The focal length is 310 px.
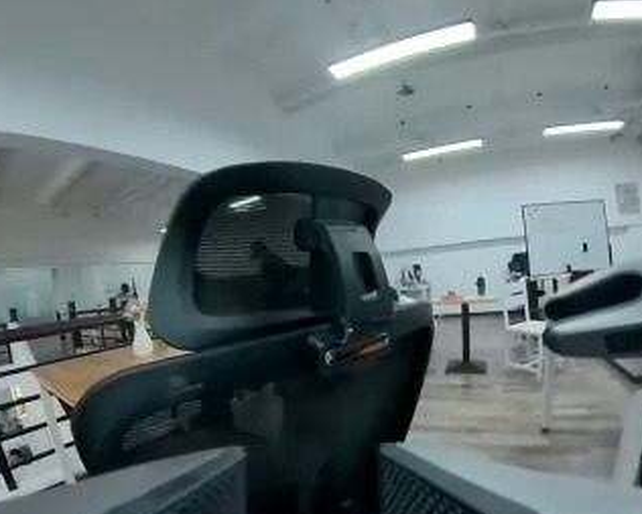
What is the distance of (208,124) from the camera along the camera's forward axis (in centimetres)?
264.5

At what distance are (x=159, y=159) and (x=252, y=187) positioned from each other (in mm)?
2314

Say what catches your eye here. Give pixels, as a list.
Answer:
- backrest (238,395)

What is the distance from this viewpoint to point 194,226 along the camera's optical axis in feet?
0.939

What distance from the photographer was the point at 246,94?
3115 mm

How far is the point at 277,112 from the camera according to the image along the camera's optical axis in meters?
3.637

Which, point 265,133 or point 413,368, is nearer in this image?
point 413,368

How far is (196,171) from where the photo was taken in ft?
8.262

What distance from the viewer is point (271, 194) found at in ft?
1.057

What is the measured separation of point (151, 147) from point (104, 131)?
0.392m

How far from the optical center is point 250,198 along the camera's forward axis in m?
0.312

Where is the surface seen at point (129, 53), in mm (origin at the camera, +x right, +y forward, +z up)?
(-1404, 1868, 1565)

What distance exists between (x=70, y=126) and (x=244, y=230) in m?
2.083

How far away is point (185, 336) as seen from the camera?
266mm

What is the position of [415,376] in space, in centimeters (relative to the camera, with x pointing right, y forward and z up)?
(16.3, 48.9, -20.2)

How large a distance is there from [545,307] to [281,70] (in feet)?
11.502
